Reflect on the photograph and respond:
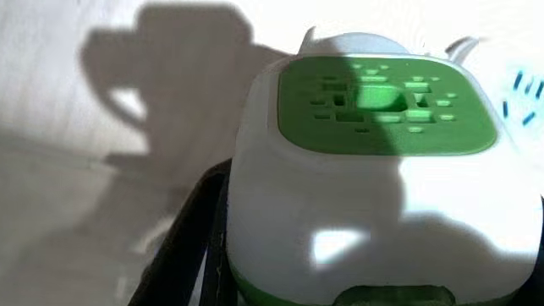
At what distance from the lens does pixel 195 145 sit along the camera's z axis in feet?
0.93

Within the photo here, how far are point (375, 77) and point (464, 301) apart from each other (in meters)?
0.04

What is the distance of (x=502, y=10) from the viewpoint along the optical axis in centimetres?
27.8

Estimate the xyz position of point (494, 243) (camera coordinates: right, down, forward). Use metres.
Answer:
(0.034, 0.014, 0.081)

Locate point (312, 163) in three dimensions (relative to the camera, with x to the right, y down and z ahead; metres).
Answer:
(0.006, 0.002, 0.083)

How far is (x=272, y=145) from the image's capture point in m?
0.09

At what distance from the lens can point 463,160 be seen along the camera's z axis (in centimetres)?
8.2

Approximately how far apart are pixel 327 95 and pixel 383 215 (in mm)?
27

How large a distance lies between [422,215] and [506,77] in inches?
7.91

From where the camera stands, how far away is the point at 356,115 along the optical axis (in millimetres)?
92

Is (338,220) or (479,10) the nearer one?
(338,220)

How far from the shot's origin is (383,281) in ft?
0.27

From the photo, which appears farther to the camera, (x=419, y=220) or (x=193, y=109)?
(x=193, y=109)

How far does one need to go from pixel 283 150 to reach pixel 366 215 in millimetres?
17

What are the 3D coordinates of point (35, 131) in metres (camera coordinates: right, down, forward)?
(-0.115, -0.010, 0.282)

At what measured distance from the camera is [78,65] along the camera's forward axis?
270 mm

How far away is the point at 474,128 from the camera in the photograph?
0.290 ft

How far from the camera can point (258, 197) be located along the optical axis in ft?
0.28

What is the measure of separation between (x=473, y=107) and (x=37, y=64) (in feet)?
0.75

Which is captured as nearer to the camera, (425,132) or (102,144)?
(425,132)

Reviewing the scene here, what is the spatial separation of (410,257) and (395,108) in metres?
0.03
